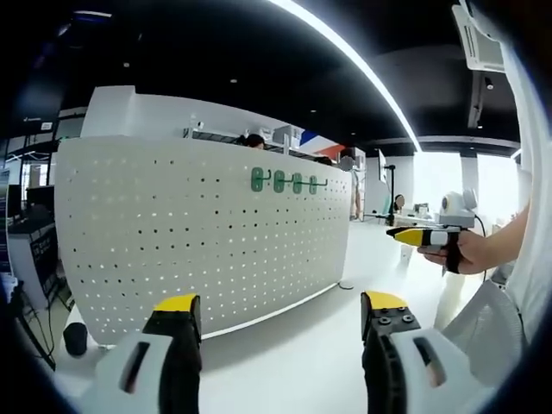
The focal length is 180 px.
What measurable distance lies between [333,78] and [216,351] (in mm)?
3108

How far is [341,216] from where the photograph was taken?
524mm

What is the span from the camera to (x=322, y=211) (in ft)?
1.511

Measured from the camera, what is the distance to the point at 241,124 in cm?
286.9

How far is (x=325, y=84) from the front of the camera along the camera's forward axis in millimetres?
2323

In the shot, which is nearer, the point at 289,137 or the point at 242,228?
the point at 242,228

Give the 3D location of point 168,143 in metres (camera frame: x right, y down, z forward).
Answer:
(-0.165, -0.100, 0.224)

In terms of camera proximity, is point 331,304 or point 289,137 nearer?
point 331,304

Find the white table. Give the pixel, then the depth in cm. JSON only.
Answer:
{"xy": [293, 345], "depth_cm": 28.9}

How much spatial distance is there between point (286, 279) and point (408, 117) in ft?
14.188

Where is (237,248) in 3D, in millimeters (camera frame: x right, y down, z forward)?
(-75, 69, 320)

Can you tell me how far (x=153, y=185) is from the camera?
0.218 meters

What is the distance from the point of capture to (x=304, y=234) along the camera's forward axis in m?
0.425

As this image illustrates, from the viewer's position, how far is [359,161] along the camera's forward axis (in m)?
4.641

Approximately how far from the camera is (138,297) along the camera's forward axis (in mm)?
206

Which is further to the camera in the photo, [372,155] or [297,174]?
[372,155]

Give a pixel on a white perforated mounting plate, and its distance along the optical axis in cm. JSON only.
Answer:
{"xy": [198, 233], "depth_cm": 27.2}

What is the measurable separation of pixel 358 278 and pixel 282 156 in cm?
51.6

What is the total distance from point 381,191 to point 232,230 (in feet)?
18.096
